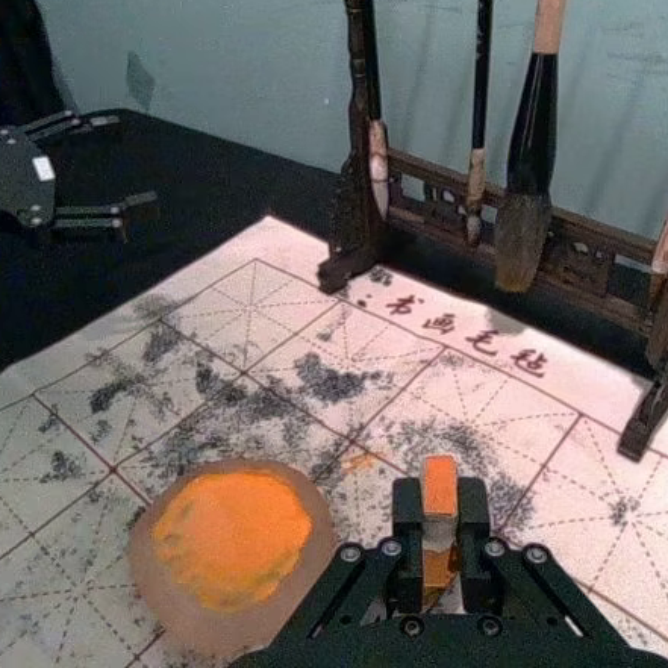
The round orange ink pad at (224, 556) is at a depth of 284 mm.
